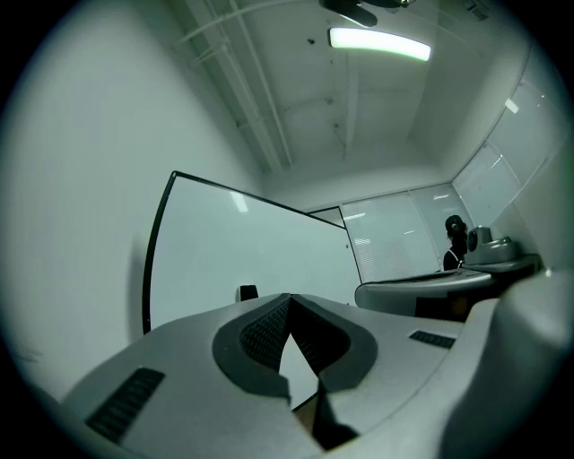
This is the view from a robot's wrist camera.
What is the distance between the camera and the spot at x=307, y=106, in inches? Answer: about 62.8 inches
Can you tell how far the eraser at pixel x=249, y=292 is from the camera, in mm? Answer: about 370 millimeters
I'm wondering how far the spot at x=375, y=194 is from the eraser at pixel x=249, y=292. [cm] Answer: about 236.4 centimeters
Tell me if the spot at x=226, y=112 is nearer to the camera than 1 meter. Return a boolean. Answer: false
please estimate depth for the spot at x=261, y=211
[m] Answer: about 0.559 meters
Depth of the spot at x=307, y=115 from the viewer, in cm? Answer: about 173.6 centimeters
